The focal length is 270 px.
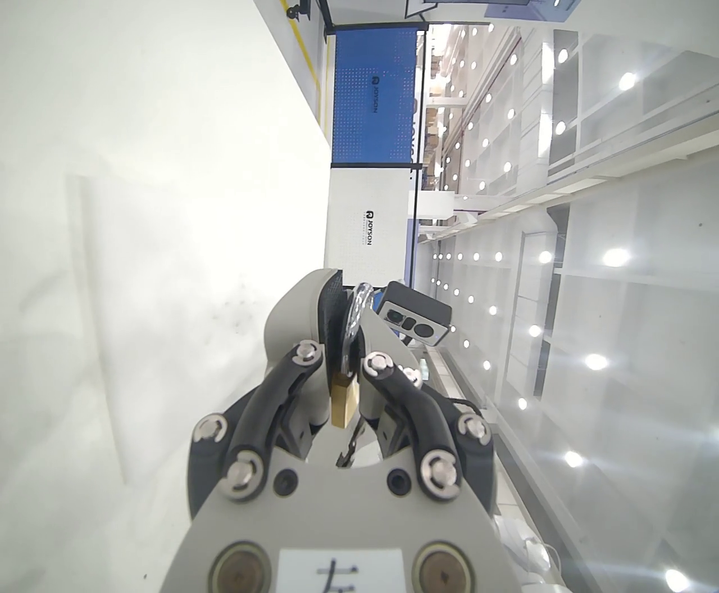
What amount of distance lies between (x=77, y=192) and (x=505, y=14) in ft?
12.934

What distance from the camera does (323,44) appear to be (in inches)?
107.56

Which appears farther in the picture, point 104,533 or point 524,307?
point 524,307

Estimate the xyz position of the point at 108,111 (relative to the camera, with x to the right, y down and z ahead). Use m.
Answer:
(-0.131, -0.101, 0.134)

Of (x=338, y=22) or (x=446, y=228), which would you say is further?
(x=446, y=228)

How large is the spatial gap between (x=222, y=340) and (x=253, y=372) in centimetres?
9.9

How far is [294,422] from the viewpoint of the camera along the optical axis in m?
0.083

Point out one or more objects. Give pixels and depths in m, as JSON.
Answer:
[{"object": "shackle", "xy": [358, 315], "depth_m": 0.115}]

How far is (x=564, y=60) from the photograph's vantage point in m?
3.525

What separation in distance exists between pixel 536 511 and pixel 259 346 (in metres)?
5.564

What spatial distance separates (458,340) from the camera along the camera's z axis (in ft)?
21.686

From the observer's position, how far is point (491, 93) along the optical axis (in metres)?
4.954

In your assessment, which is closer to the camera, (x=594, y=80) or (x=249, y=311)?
(x=249, y=311)

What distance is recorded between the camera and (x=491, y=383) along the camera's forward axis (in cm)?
544.1

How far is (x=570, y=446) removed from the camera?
3710 mm

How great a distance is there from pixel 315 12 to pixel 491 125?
13.464 ft

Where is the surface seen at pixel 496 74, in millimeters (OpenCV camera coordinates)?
(2695, -4055, 4626)

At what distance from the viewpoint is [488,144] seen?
5.179 meters
